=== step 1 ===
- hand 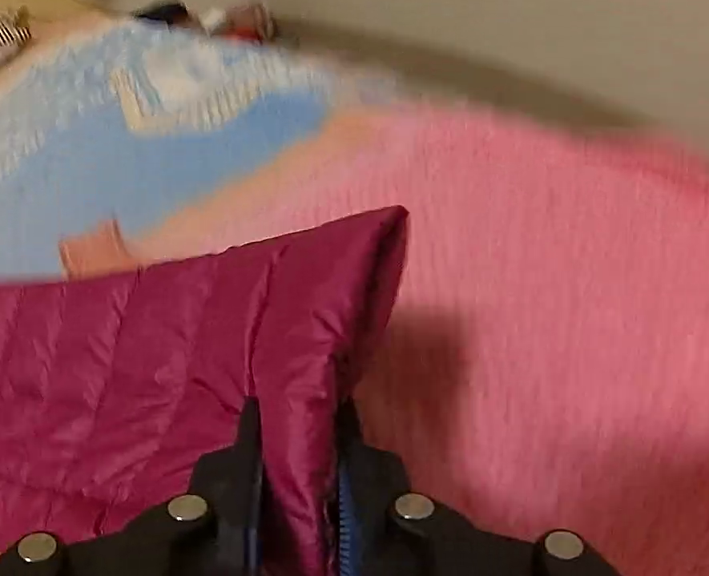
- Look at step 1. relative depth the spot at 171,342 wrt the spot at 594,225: -1.3 inches.
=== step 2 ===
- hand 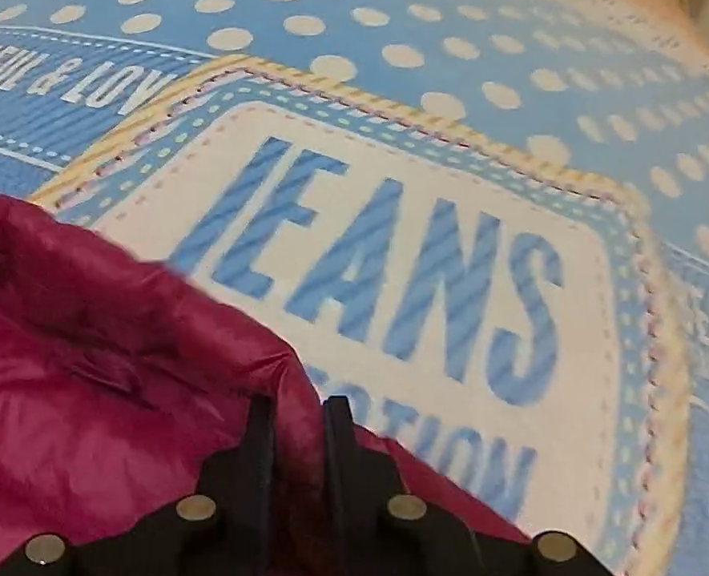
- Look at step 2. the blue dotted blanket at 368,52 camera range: 12.3 inches.
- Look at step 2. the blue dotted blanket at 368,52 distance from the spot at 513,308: 8.1 inches.
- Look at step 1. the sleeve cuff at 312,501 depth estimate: 3.4 inches.
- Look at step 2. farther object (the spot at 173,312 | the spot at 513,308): The spot at 513,308.
